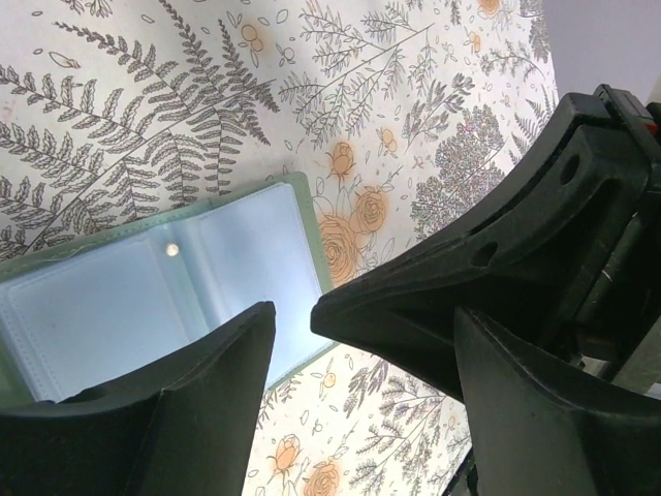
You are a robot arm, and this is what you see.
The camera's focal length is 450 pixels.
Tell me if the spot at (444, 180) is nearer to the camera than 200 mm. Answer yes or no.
No
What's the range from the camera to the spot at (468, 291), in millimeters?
Estimated at 134 mm.
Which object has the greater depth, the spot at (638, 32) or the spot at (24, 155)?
The spot at (638, 32) is the more distant one.
